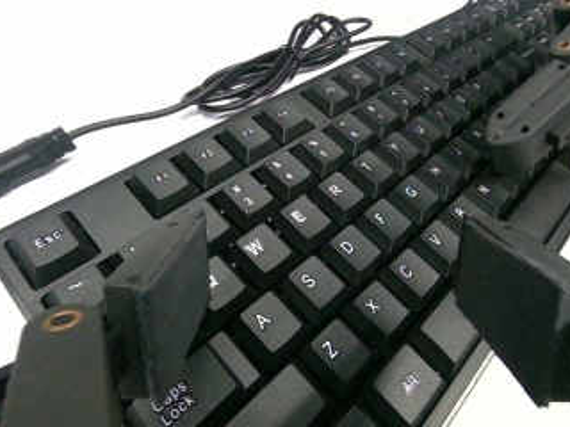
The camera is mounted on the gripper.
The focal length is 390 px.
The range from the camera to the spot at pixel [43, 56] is 0.189 metres.
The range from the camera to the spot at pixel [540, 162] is 0.172 metres.
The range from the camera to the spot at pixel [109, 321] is 0.065 metres.
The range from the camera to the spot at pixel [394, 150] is 0.157 metres.
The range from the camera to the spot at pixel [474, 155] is 0.163 metres.
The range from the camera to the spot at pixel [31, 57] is 0.187 metres.
